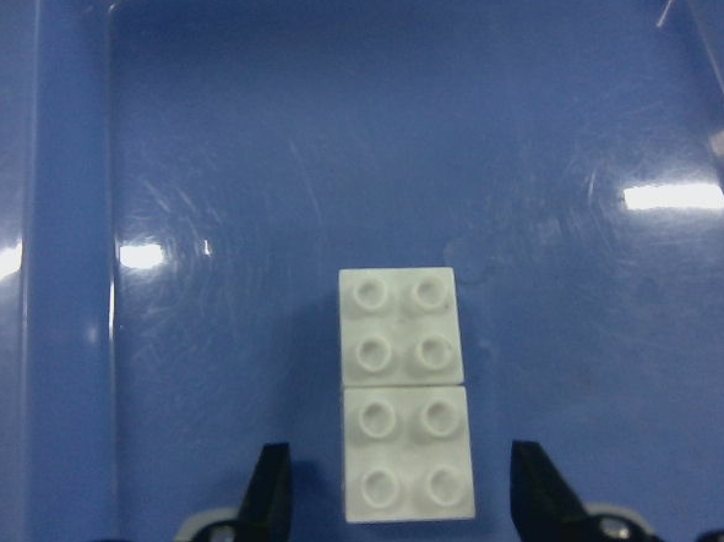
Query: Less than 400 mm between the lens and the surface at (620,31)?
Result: yes
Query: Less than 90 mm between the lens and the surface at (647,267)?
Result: no
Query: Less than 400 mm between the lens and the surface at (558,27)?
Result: yes
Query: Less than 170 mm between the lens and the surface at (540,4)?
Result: no
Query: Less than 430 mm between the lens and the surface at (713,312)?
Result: yes
